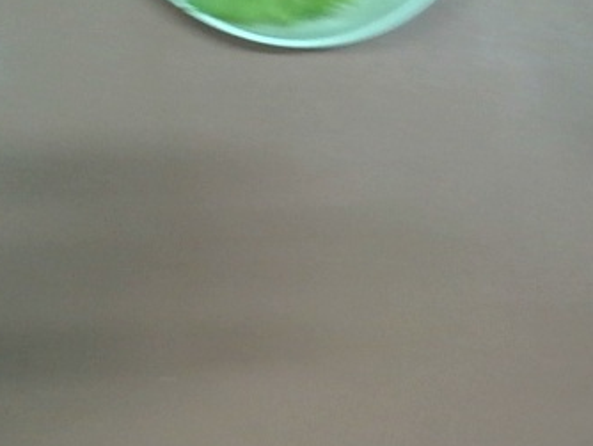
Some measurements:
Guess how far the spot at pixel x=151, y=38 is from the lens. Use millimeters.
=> 380 mm
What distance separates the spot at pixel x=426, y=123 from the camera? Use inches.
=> 15.3 in
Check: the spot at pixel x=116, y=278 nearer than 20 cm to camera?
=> no
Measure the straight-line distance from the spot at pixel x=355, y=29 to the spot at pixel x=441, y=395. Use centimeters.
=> 22.2 cm
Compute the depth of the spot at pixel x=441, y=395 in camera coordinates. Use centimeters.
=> 41.9 cm
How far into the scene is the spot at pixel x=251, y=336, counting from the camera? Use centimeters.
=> 41.1 cm
